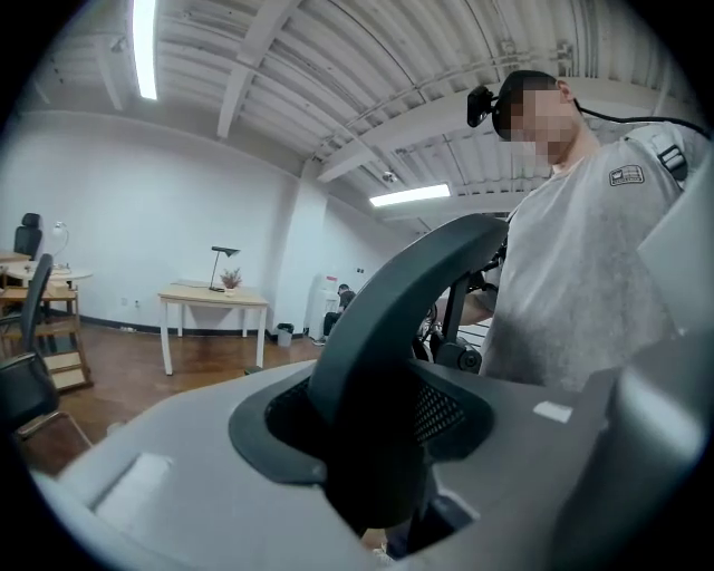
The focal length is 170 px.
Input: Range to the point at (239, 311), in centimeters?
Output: 210.5 centimeters
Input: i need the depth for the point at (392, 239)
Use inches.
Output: 177.9 inches
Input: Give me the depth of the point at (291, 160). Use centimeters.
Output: 222.6 centimeters
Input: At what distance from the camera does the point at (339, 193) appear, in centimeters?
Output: 299.2 centimeters
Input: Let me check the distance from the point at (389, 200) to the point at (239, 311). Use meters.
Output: 2.711 meters
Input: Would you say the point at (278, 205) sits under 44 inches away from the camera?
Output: Nope
